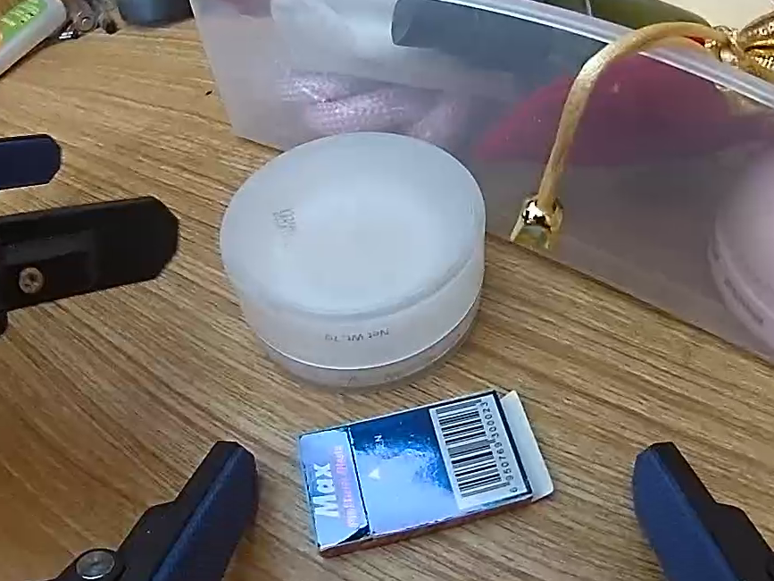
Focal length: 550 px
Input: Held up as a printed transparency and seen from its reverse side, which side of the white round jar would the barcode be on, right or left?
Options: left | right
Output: left
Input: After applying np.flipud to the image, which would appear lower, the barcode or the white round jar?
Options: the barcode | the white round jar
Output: the white round jar
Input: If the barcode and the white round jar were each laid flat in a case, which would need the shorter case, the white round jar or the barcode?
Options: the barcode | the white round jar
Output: the barcode
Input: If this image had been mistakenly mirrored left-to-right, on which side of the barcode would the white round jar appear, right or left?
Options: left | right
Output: right
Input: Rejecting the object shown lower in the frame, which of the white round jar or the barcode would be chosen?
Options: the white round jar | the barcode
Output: the white round jar
